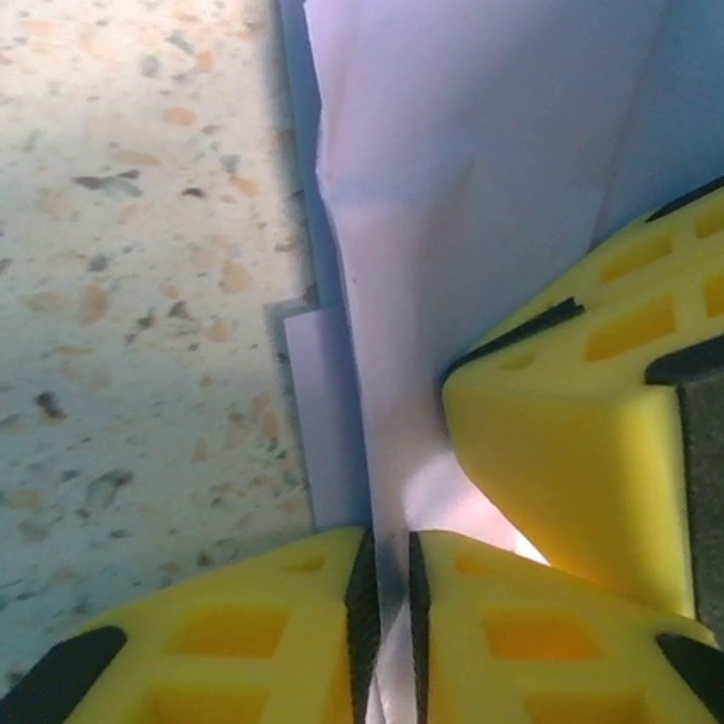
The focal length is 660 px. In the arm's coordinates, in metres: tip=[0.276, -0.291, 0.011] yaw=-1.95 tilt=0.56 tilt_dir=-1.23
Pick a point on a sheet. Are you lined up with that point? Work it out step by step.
Sheet: pixel (517, 116)
Going straight down, the gripper lands at: (389, 561)
Error right in the image ≈ 0.020 m
Error up in the image ≈ 0.062 m
Image right, in the arm's axes = (cos(yaw), sin(yaw)) = (cos(-1.95), sin(-1.95)) = (-0.370, -0.929)
Image up, in the arm's axes = (-sin(yaw), cos(yaw)) = (0.929, -0.370)
Move = error right × image right + error up × image up = 0.020 × (-0.370, -0.929) + 0.062 × (0.929, -0.370) = (0.050, -0.042) m
Goal = tip + move = (0.276, -0.291) + (0.050, -0.042) = (0.326, -0.333) m
Distance to move = √(0.050² + (-0.042)²) = 0.065 m
Lined up (within 0.02 m)? 0.065 ≥ 0.02, so no
